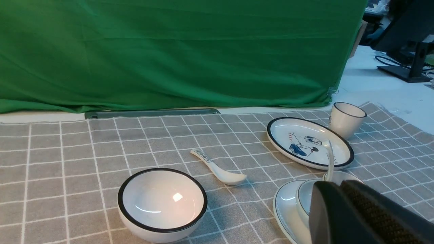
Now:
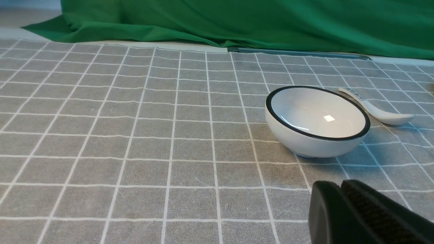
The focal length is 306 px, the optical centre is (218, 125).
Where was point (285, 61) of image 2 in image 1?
[144, 124]
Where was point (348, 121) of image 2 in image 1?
[192, 199]
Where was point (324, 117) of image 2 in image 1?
[173, 197]
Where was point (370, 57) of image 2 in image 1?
[218, 110]
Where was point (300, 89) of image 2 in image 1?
[152, 172]
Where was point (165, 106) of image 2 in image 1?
[13, 206]
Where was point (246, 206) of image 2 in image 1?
out of view
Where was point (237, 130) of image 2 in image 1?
[94, 222]
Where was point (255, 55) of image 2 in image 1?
[113, 120]
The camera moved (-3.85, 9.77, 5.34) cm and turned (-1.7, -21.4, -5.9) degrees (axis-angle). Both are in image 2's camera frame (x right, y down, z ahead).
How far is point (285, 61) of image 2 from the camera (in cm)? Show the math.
Same point in image 1: (144, 124)
Lens distortion: small
With the camera's turn undone = (144, 124) rotated by (1.7, 21.4, 5.9) degrees = (261, 113)
Shift in y = 113 - 61 = 52 px
Pixels from centre = 113 - 125 = -12 px
Depth = (focal length * move down - pixels from centre * move ahead) / shift = (306 * 9.77 - (-12) * 5.34) / 52 = (2989.62 - (-64.08)) / 52 = 3053.7 / 52 = 58.7 cm
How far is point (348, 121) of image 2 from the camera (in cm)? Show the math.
Same point in image 1: (192, 199)
Lens distortion: small
With the camera's turn undone = (192, 199) rotated by (1.7, 21.4, 5.9) degrees = (301, 195)
Shift in y = 195 - 121 = 74 px
Pixels from centre = 195 - 125 = 70 px
Depth = (focal length * move down - pixels from centre * move ahead) / shift = (306 * 9.77 - 70 * 5.34) / 74 = (2989.62 - 373.8) / 74 = 2615.82 / 74 = 35.3 cm
